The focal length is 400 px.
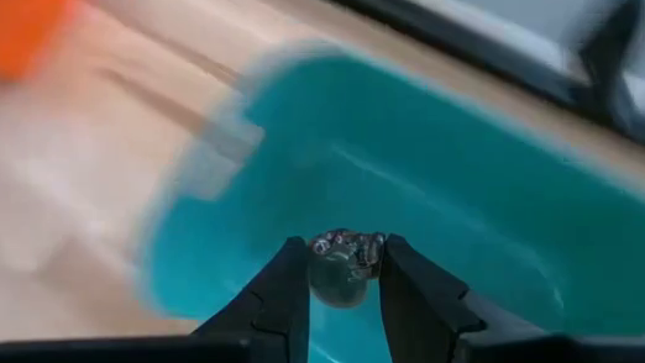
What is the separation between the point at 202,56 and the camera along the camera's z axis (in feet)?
0.950

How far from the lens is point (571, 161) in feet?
0.534

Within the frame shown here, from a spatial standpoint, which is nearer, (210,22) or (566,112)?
(566,112)

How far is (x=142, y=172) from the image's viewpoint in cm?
26.4

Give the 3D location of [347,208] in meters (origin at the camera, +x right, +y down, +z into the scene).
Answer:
(0.015, 0.016, 0.237)

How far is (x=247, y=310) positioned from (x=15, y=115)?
315mm

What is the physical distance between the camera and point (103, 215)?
256 millimetres

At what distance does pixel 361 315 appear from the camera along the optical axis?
8.63 inches

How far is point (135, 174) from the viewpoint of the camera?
0.264 metres

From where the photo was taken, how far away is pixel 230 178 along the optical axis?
0.255 metres

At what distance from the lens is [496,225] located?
21.5 centimetres

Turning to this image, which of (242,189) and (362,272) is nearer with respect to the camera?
(362,272)

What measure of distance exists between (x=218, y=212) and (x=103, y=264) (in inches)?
3.14

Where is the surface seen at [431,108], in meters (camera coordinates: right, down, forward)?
(0.049, -0.033, 0.179)

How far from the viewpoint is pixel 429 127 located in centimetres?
18.9

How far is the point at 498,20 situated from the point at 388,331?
23.9 centimetres

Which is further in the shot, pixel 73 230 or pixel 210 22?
pixel 210 22

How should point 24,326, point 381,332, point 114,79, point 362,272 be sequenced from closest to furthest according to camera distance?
point 362,272 < point 381,332 < point 24,326 < point 114,79

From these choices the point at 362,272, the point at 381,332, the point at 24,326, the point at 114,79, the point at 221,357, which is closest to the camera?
the point at 221,357

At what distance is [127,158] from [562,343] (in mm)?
279

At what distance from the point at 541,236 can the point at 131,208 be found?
24.2 centimetres

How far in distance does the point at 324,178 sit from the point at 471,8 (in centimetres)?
15.1

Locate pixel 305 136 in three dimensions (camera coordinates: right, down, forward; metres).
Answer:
(-0.010, -0.027, 0.243)
